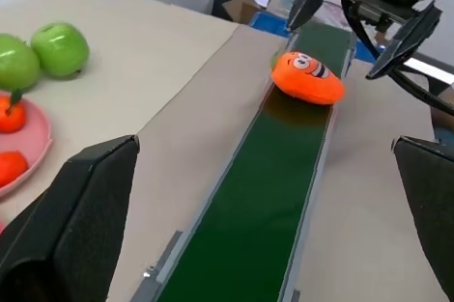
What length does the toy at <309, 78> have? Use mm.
87 mm.
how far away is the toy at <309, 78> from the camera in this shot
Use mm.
421 mm.
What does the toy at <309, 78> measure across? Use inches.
1.9 in.
